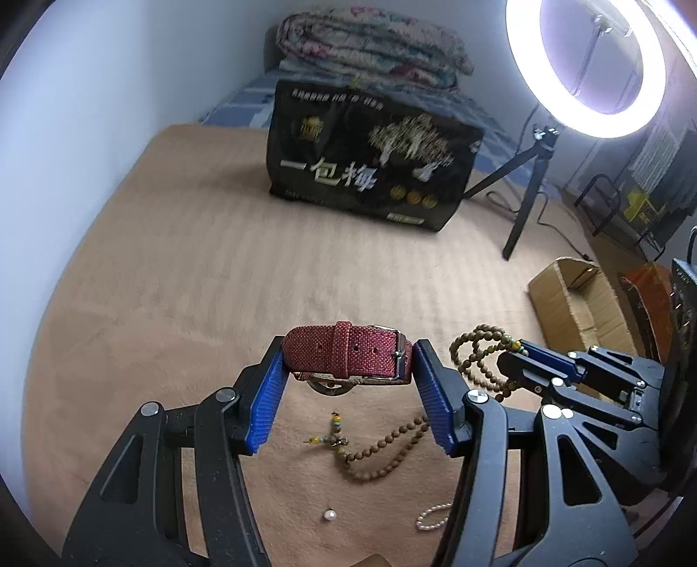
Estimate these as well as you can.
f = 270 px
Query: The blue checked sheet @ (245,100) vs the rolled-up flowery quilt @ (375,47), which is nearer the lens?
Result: the blue checked sheet
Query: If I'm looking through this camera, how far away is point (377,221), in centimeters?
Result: 33.0 centimeters
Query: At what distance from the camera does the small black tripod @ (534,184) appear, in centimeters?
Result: 29.4 centimeters
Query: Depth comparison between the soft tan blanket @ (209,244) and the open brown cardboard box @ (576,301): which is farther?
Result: the open brown cardboard box
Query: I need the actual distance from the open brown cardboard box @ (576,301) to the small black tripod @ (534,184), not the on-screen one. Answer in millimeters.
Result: 203 millimeters
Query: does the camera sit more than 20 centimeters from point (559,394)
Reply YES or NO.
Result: NO
